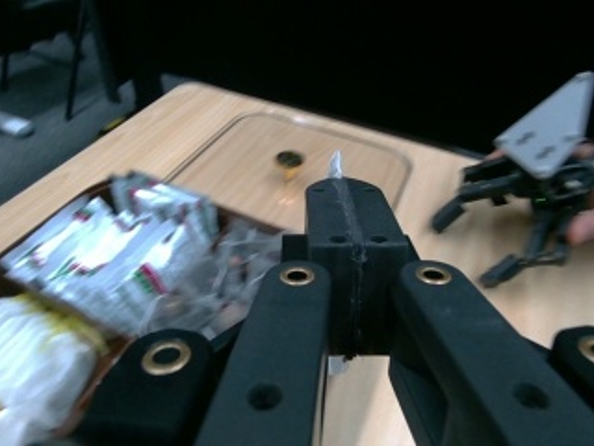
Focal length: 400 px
packets visible? Yes or no?
Yes
Say the depth of the spot at pixel (30, 88). Reply in plain English.
The spot at pixel (30, 88) has a depth from the camera of 6.4 ft.
For this image, is the camera closer to the spot at pixel (572, 183) or not, when compared with the spot at pixel (103, 93)? Yes or no?
Yes
